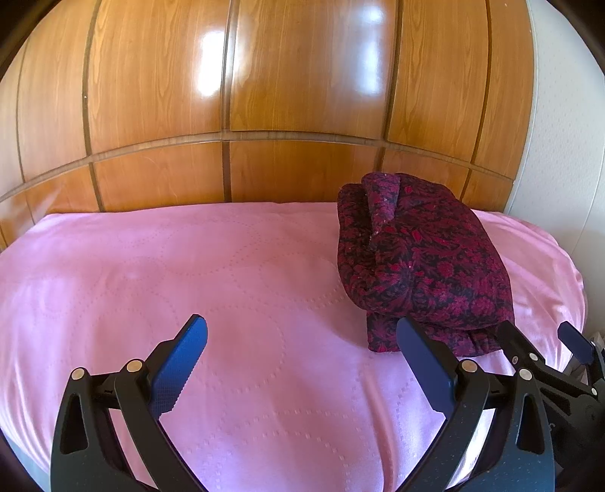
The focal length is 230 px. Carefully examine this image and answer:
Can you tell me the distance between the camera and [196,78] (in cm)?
35.2

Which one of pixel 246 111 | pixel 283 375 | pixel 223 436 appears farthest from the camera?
pixel 246 111

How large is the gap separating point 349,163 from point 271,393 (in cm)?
51.8

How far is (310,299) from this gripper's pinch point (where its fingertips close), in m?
0.175

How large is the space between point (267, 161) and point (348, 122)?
0.209 metres

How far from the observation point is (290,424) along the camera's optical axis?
0.174 meters

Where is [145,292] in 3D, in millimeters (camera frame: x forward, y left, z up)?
(277, 222, -54)

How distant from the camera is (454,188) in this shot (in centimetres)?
63.5

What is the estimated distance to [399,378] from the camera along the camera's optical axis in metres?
0.218

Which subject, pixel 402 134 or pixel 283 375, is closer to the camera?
pixel 283 375

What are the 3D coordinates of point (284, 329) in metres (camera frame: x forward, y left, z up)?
(0.263, 0.020, -0.087)

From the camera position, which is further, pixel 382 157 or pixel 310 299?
pixel 382 157

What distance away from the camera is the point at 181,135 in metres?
0.423

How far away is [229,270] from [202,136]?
32.4cm

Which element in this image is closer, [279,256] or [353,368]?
[353,368]

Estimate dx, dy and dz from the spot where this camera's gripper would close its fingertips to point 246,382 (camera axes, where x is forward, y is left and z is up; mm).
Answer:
(74, 55, -92)

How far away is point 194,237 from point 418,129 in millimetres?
588

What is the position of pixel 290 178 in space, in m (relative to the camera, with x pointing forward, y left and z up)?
(0.543, 0.028, 0.181)

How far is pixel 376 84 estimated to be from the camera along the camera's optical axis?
1.377 feet

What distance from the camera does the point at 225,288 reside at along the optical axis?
30.1cm

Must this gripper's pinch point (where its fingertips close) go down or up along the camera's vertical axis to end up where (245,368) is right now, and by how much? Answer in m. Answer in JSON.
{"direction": "down", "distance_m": 0.083}

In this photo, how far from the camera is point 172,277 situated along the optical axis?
12.03 inches

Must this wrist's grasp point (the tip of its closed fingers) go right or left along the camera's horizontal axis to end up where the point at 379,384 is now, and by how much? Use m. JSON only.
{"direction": "right", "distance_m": 0.082}

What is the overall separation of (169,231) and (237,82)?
0.332 metres

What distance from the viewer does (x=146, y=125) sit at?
0.381 meters

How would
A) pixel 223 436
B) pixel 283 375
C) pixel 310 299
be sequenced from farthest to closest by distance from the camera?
pixel 310 299, pixel 283 375, pixel 223 436

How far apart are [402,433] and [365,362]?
94mm
